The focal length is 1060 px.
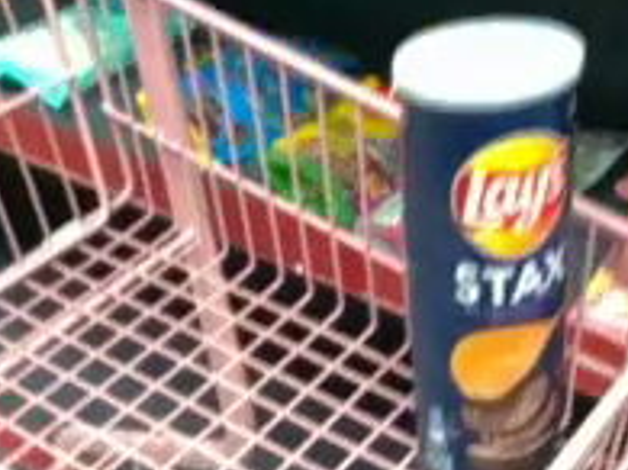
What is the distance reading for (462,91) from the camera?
39.1cm

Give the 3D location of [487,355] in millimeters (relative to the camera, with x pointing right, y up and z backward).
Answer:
(73, -52, -441)

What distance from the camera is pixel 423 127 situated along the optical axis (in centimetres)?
39.7

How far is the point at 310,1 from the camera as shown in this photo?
3.528 ft

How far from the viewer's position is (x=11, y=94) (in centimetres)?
96.0

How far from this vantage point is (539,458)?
1.565ft

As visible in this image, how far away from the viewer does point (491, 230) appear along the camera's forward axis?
410mm

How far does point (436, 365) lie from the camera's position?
1.480 ft

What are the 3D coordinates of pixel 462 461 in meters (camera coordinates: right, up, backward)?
(0.069, -0.105, -0.476)

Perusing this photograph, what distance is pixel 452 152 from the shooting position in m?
0.397

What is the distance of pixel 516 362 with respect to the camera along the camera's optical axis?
444 mm

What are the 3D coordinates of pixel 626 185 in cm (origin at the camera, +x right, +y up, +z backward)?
(25.3, 3.6, -88.0)
